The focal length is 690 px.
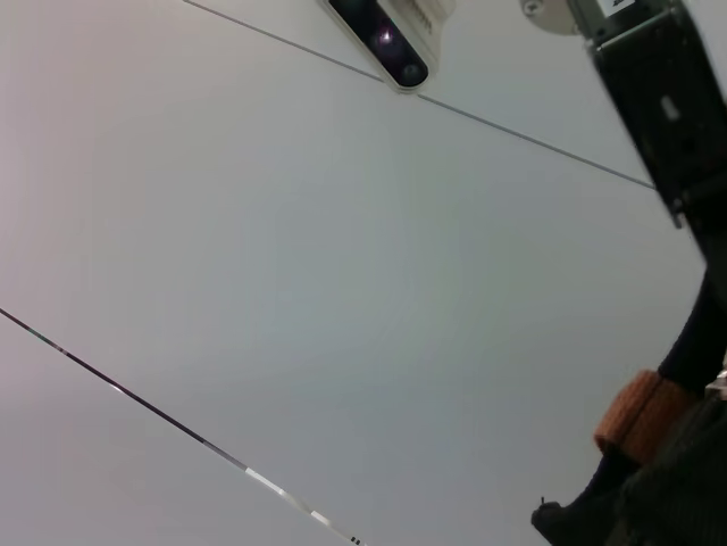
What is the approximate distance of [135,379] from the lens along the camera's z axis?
593mm

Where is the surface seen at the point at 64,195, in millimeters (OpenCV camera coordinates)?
(-284, -79, 680)

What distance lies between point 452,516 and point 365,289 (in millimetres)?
196

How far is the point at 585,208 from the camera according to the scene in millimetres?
596

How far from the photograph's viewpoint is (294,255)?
61.8 centimetres

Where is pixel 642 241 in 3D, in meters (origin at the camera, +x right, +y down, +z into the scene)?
(0.237, -0.029, 0.577)

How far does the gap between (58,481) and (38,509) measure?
25 mm

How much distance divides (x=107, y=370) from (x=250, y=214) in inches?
7.30

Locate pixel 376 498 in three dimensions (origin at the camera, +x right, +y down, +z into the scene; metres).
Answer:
(0.016, 0.168, 0.526)

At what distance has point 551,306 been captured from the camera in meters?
0.566

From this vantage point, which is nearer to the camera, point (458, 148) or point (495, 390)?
point (495, 390)

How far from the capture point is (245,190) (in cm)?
65.2

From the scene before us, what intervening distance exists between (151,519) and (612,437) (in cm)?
45.2

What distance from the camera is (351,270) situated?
60.4cm

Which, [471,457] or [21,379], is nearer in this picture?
[471,457]

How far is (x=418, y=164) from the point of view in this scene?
2.092ft

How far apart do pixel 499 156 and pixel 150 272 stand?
0.334 metres

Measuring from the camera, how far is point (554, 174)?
2.013 ft

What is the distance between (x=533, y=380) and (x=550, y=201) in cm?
16.1

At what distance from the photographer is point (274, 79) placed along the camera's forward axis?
702mm

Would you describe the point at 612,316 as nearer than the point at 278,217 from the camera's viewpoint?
Yes
